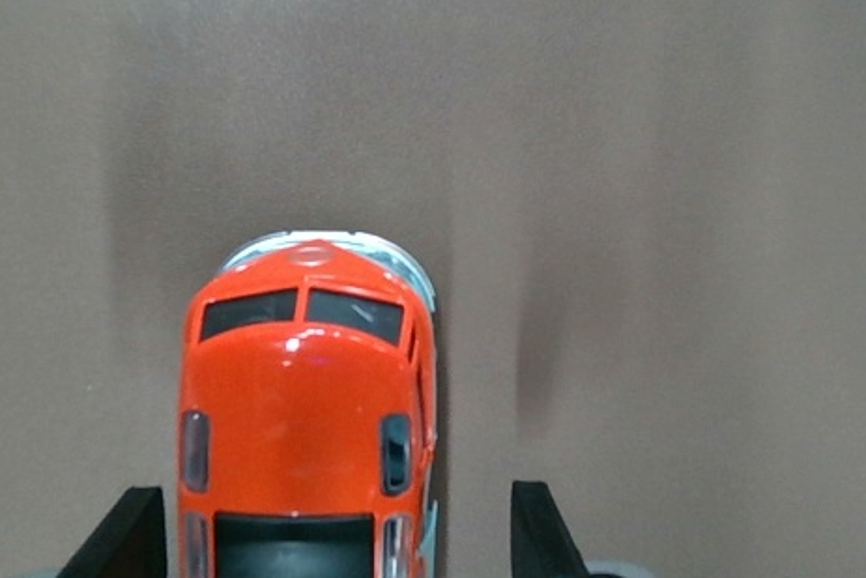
Input: Along the gripper frame's vertical axis, how far is the bus at (305, 425) from where the gripper points?
Output: 3.4 cm up
Input: teleop check: sideways distance from claw to the bus at (305, 425)?
Output: 0.3 cm left
Input: Report the depth value at the bus at (305, 425).
Output: 12.3 cm
